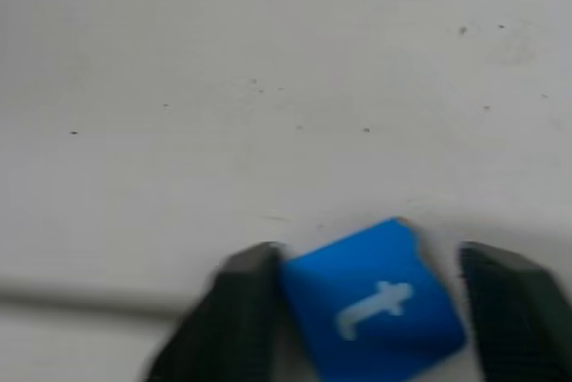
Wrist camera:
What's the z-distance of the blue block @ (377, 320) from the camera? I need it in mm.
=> 89
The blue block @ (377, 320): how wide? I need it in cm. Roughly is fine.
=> 3
